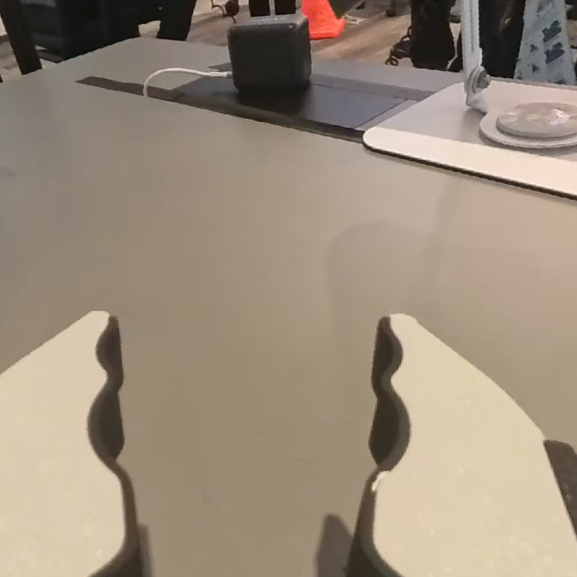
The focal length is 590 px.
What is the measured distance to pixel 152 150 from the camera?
0.532 meters

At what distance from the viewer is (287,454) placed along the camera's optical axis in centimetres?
23.5

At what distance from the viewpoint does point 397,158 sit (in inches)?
18.24

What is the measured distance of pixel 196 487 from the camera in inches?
8.80

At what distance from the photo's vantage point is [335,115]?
0.550m

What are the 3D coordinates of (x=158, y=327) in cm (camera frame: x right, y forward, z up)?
(-7.2, 31.5, -2.2)

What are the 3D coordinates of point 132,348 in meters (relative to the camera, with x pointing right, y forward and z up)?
(-0.083, 0.301, -0.032)

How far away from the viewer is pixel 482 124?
0.472m

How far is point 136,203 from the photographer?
0.447m

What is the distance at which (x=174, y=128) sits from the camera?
57.3 cm

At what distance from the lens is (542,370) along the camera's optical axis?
262 mm
